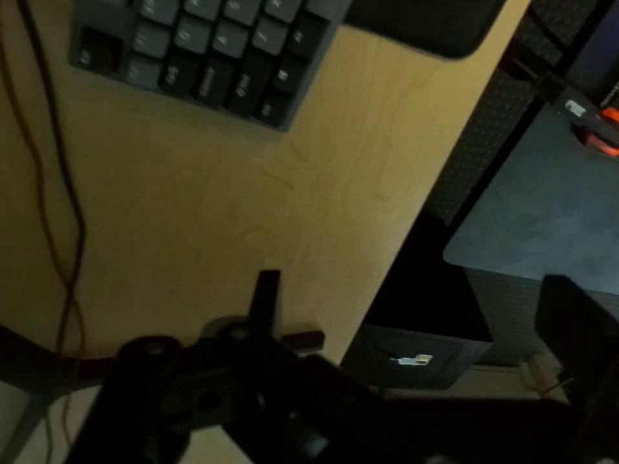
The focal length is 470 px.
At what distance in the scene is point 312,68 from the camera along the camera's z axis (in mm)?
276

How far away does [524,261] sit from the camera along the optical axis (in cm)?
47.8

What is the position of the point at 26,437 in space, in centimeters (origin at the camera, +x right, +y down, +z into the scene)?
(-33.5, 24.4, 57.4)

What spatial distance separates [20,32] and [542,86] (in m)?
0.335

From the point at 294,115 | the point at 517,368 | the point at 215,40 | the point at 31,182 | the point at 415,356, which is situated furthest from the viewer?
the point at 517,368

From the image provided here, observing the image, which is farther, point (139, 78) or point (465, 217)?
point (465, 217)

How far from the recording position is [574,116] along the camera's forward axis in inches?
12.41

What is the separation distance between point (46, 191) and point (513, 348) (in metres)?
2.035

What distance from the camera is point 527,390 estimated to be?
212.4 cm

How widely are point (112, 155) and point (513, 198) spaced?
13.21 inches

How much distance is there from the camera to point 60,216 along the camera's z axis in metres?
0.376

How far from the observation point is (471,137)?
46.52 inches

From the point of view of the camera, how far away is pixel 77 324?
462 millimetres

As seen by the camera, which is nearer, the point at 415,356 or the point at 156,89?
the point at 156,89

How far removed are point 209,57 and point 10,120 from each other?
15.4 cm

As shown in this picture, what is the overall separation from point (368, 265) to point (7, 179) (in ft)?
0.956

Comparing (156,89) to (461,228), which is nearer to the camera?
(156,89)

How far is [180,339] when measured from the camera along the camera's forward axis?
487 mm

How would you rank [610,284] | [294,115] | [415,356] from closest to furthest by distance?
[294,115] < [610,284] < [415,356]

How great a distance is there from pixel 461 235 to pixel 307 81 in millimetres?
242

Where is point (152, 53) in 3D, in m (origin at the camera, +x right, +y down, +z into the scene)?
(-0.083, -0.095, 0.256)

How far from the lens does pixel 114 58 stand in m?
0.262

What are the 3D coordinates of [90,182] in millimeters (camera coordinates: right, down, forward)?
(-162, -36, 357)
